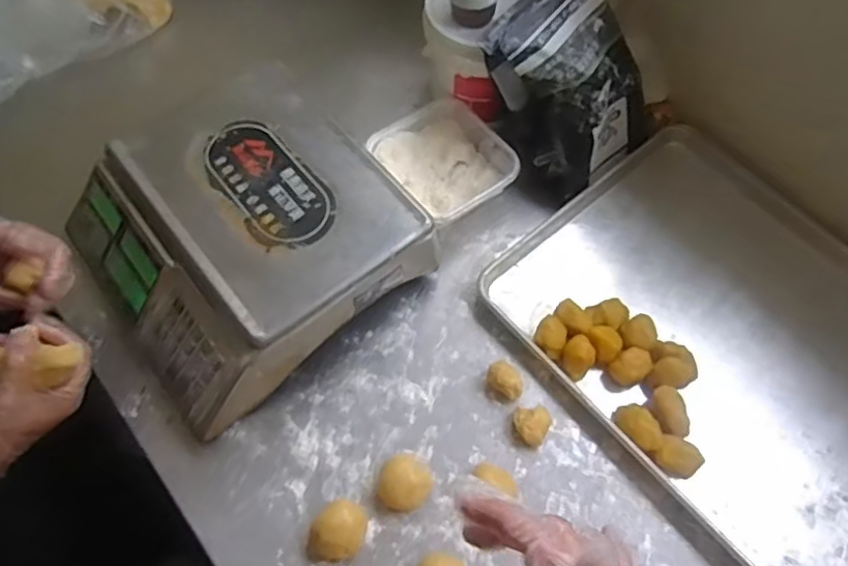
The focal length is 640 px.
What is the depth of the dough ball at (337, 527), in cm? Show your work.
Edges: (338, 499), (338, 562)
Real span ≈ 6.3 cm
Apparent span = 562 − 499 = 63 px
Depth = focal length × real span / apparent span = 640 × 6.3 / 63 = 64.0 cm
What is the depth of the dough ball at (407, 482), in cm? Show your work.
Edges: (404, 452), (404, 513)
Real span ≈ 6.3 cm
Apparent span = 513 − 452 = 61 px
Depth = focal length × real span / apparent span = 640 × 6.3 / 61 = 66.1 cm
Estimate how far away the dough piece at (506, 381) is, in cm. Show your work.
Edges: (503, 360), (503, 402)
Real span ≈ 4.8 cm
Apparent span = 402 − 360 = 42 px
Depth = focal length × real span / apparent span = 640 × 4.8 / 42 = 73.1 cm
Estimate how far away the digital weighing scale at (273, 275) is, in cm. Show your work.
Edges: (141, 351), (382, 166)
Real span ≈ 35.3 cm
Apparent span = √((382 − 141)² + (351 − 166)²) = 304 px
Depth = focal length × real span / apparent span = 640 × 35.3 / 304 = 74.3 cm
